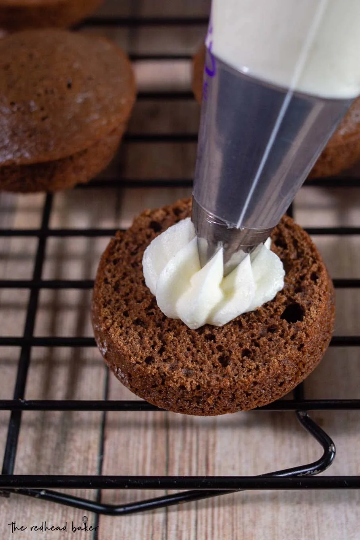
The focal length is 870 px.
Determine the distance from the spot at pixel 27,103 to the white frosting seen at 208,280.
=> Going straight from the spot at pixel 27,103 to the white frosting seen at 208,280 covers 100 mm.
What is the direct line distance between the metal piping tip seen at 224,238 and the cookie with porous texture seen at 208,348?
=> The real-world distance between the metal piping tip seen at 224,238 and the cookie with porous texture seen at 208,348 is approximately 35 mm.
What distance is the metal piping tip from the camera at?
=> In camera coordinates, the metal piping tip has a depth of 213 mm.
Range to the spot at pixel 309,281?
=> The depth of the spot at pixel 309,281 is 242 mm.
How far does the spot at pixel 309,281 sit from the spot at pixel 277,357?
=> The spot at pixel 277,357 and the spot at pixel 309,281 are 26 mm apart.
